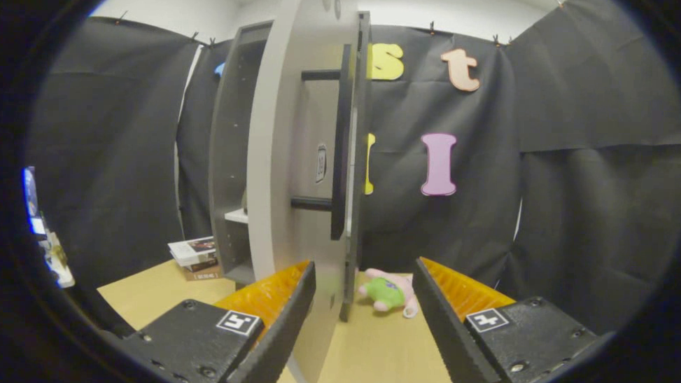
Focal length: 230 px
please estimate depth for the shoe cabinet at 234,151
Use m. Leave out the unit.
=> 0.610
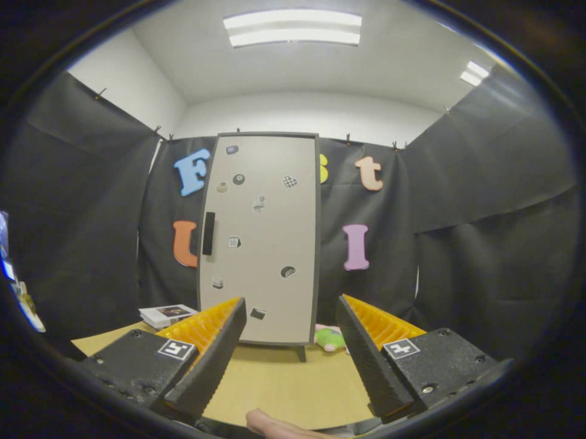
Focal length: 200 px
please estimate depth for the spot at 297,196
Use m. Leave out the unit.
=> 0.638
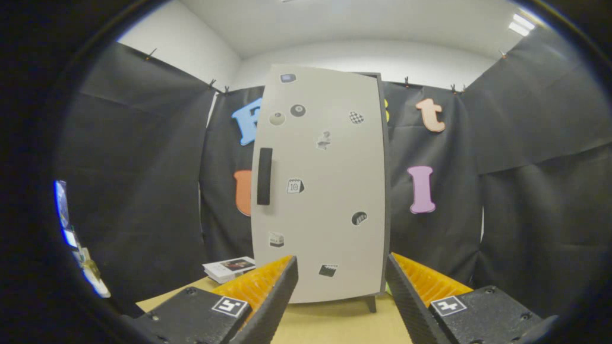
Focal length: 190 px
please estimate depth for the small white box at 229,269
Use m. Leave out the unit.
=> 0.651
